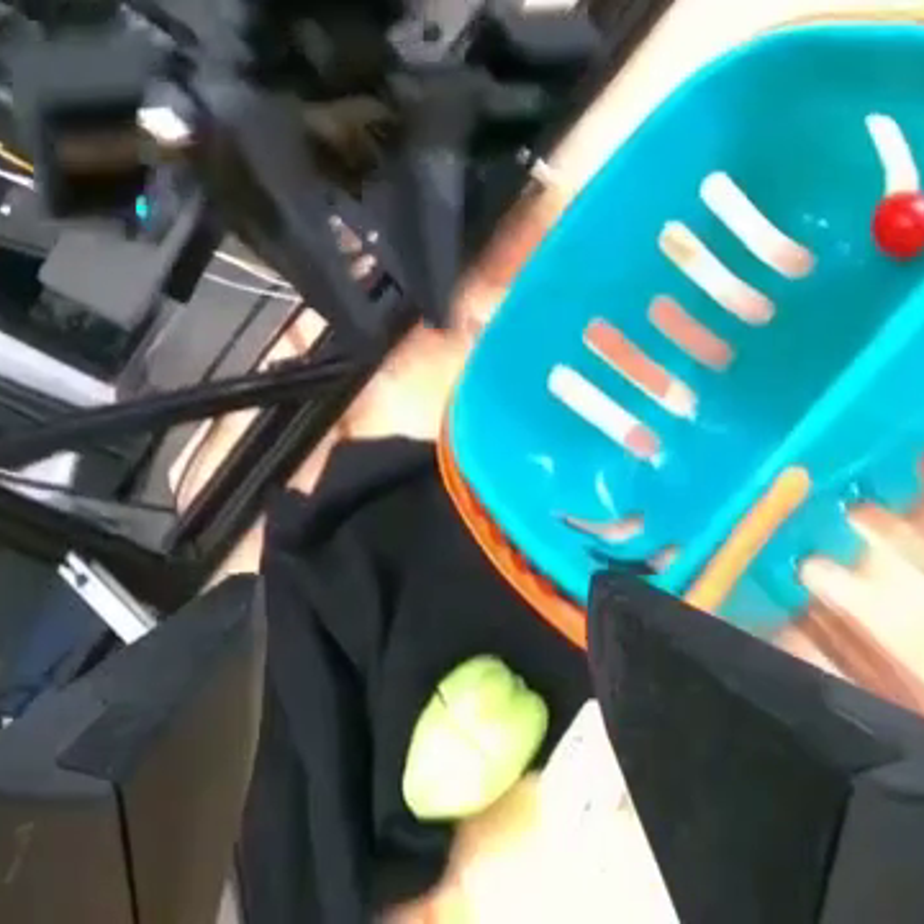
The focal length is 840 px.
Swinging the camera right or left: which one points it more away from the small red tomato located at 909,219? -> left
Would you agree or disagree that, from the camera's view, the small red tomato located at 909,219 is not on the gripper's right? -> disagree
